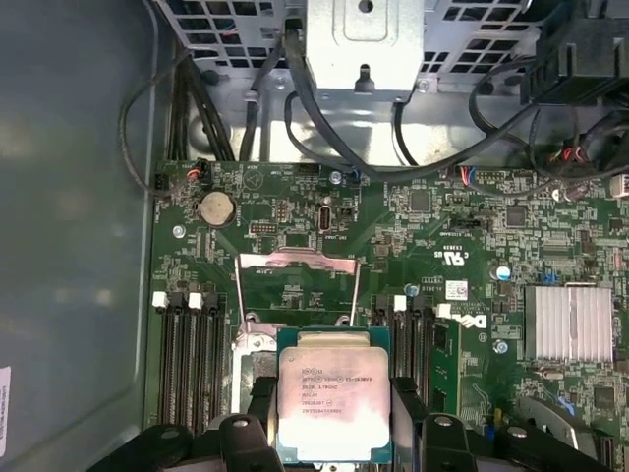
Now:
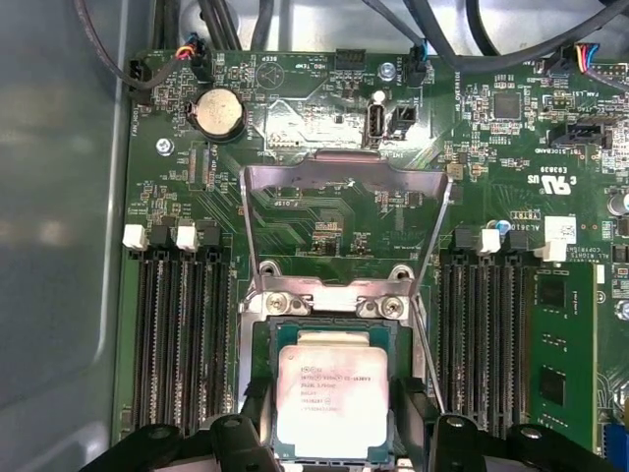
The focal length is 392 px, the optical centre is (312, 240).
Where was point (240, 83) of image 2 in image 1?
[231, 185]
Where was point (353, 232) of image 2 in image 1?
[310, 292]
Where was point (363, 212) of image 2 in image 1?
[317, 278]
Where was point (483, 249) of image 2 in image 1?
[395, 309]
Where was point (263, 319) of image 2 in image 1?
[248, 353]
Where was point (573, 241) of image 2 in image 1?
[465, 298]
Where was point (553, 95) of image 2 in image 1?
[453, 194]
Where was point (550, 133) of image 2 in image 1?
[451, 221]
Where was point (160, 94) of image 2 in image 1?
[175, 193]
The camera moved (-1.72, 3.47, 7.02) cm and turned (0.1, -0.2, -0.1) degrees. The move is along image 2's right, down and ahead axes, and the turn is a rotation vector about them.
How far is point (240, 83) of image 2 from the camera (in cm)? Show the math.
Match in image 1: (231, 185)
Lens distortion: small
Corrected for the turn = (231, 185) rotated by (-0.1, 0.2, 0.1) degrees = (233, 186)
Disparity in y = 186 - 83 = 103 px
Pixels from centre = 186 - 240 = -54 px
Depth = (focal length × move down - pixels from centre × move ahead) / disparity = (392 × 3.47 - (-54) × 7.02) / 103 = (1360.24 - (-379.08)) / 103 = 1739.32 / 103 = 16.9 cm
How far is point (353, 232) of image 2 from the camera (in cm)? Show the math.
Match in image 1: (310, 292)
Lens distortion: small
Corrected for the turn = (310, 292) rotated by (-0.1, 0.2, 0.1) degrees = (311, 293)
Disparity in y = 293 - 232 = 61 px
Pixels from centre = 293 - 240 = 53 px
Depth = (focal length × move down - pixels from centre × move ahead) / disparity = (392 × 3.47 - 53 × 7.02) / 61 = (1360.24 - 372.06) / 61 = 988.18 / 61 = 16.2 cm
